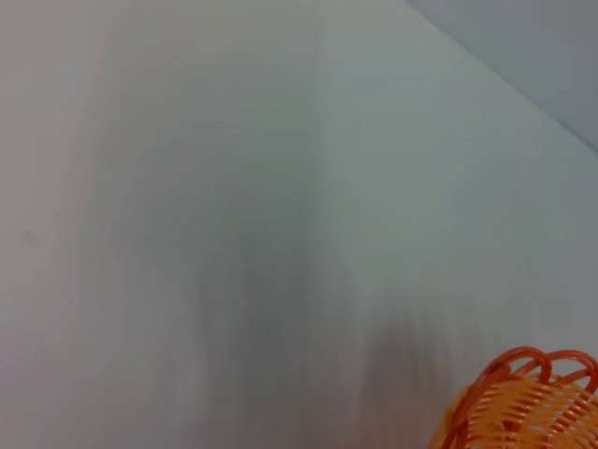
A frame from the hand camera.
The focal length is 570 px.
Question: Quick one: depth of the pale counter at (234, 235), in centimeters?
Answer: approximately 21.1 cm

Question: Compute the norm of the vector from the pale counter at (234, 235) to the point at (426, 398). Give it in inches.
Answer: approximately 4.7 in

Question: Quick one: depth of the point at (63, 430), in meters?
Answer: approximately 0.151 m

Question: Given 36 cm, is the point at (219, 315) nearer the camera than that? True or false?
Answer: true

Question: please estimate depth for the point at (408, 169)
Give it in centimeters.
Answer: approximately 30.8 cm

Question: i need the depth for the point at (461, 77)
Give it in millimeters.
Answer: approximately 389 mm

